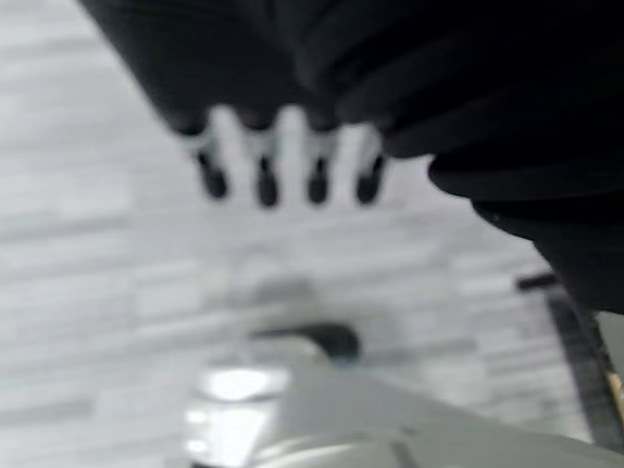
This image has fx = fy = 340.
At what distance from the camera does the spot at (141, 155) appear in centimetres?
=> 57.7
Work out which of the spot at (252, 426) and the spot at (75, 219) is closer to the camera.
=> spot at (252, 426)
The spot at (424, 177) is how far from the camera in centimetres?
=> 60.0
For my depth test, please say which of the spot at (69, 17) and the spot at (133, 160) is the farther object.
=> spot at (69, 17)
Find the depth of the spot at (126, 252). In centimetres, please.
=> 50.7
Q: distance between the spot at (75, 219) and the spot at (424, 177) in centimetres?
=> 56.6
